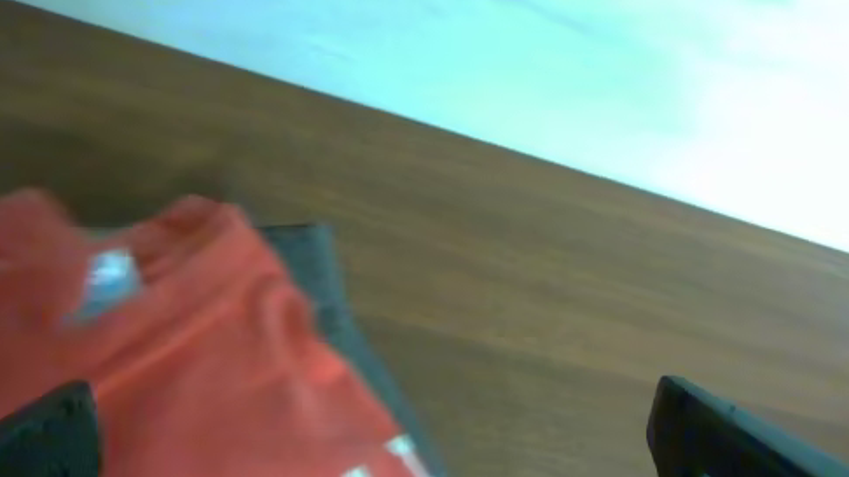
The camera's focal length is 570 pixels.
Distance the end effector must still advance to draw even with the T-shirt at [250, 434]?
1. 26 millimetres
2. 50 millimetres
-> 2
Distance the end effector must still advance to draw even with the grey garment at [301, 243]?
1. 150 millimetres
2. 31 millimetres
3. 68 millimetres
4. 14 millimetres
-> 1
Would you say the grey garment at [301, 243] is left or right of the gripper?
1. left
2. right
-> 1
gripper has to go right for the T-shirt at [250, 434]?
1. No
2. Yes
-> 1
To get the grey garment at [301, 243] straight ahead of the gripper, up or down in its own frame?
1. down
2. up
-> 1
